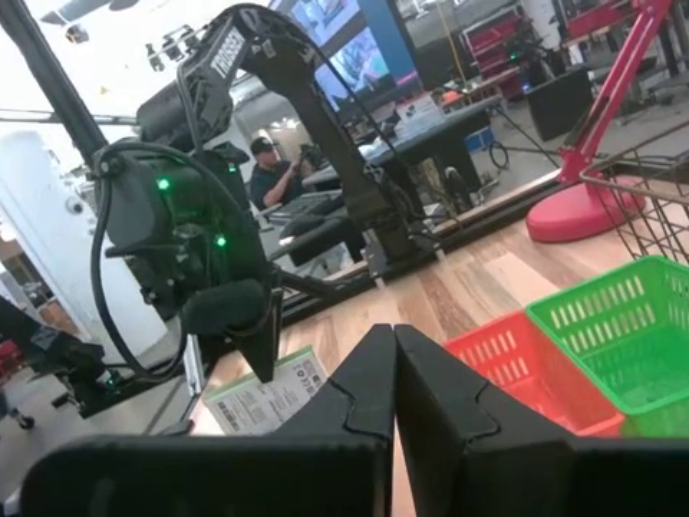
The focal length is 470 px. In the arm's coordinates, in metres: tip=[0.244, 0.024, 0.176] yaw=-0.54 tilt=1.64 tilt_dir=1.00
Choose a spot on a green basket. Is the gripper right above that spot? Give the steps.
Green basket: pixel (686, 346)
Where the gripper would land: below the image
Offset right in the image ~ 0.173 m
Offset up in the image ~ 0.207 m
Image right, in the arm's axes = (cos(yaw), sin(yaw)) = (cos(-0.54), sin(-0.54)) = (0.858, -0.514)
Image up, in the arm's axes = (-sin(yaw), cos(yaw)) = (0.514, 0.858)
Move = offset right * image right + offset up * image up = 0.173 * (0.858, -0.514) + 0.207 * (0.514, 0.858) = (0.255, 0.089) m
Target = tip + move = (0.244, 0.024) + (0.255, 0.089) = (0.499, 0.113) m
Length of the move = sqrt(0.255**2 + 0.089**2) = 0.270 m
Lined up (within 0.02 m)? 0.270 >= 0.02, so no
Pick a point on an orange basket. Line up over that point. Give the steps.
Orange basket: pixel (505, 351)
Where the gripper would land: below the image
Offset right in the image ~ 0.056 m
Offset up in the image ~ 0.246 m
Image right, in the arm's axes = (cos(yaw), sin(yaw)) = (cos(-0.54), sin(-0.54)) = (0.858, -0.514)
Image up, in the arm's axes = (-sin(yaw), cos(yaw)) = (0.514, 0.858)
Move = offset right * image right + offset up * image up = 0.056 * (0.858, -0.514) + 0.246 * (0.514, 0.858) = (0.174, 0.182) m
Target = tip + move = (0.244, 0.024) + (0.174, 0.182) = (0.418, 0.206) m
Length of the move = sqrt(0.174**2 + 0.182**2) = 0.252 m
Lined up before moving (within 0.02 m)? 0.252 >= 0.02, so no
